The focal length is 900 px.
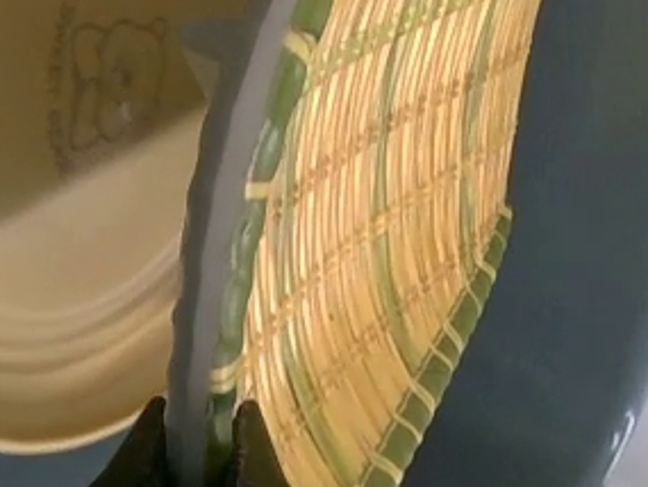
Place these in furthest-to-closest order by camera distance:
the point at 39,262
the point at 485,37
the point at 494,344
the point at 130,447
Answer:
the point at 494,344 → the point at 485,37 → the point at 39,262 → the point at 130,447

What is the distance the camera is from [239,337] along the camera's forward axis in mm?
111

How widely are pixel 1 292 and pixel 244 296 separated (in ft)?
0.399

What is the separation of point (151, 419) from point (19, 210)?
4.08 inches

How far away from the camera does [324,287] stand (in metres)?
0.195

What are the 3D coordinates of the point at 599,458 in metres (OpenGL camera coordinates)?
(0.112, -0.088, -0.370)

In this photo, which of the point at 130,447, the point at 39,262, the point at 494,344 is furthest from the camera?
the point at 494,344

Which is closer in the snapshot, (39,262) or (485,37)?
(39,262)

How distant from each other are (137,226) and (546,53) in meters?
0.151

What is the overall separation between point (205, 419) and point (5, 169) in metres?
0.120

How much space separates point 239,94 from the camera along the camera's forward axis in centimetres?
10.6

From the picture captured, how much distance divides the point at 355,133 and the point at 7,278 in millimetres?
91

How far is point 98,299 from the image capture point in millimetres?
244

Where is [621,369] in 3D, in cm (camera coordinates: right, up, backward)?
(11.5, -4.9, -35.4)

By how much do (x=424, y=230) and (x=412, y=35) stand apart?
0.191ft

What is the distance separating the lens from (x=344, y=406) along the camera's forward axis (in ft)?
0.687

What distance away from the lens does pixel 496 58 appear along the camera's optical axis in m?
0.254

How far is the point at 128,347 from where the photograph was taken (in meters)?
0.256

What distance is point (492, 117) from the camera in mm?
264

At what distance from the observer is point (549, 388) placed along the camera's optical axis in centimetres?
37.0

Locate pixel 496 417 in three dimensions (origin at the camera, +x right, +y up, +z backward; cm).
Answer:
(7.1, -7.3, -37.6)

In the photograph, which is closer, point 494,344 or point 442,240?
point 442,240

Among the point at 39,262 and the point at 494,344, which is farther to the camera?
the point at 494,344
